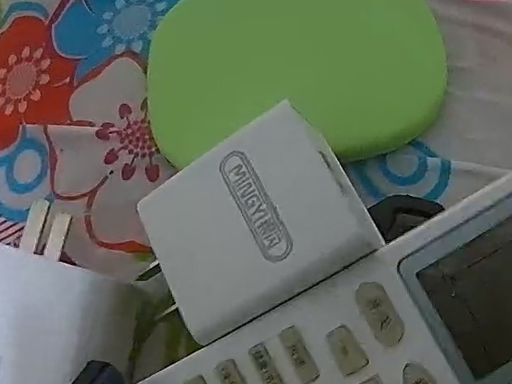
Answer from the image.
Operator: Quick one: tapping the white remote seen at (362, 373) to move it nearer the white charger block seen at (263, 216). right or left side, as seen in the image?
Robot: right
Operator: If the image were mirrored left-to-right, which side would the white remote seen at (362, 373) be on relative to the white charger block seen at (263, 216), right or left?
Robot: left
